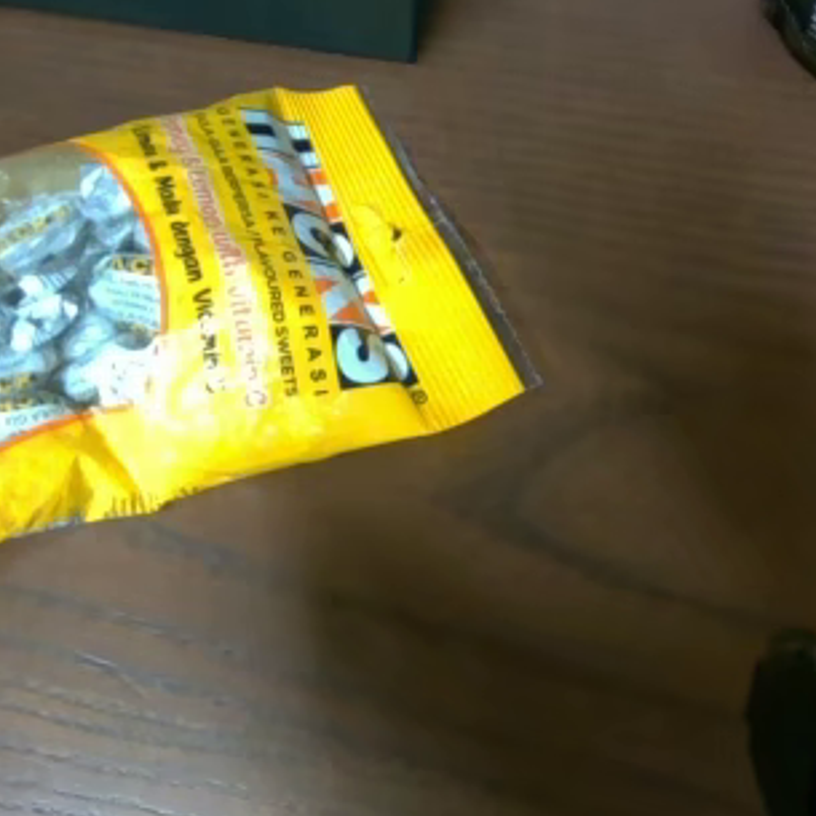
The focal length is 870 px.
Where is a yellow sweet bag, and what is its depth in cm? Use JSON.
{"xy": [167, 311], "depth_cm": 18.8}
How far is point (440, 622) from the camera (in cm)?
19.6
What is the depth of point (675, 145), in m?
0.240
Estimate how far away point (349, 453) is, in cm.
21.2
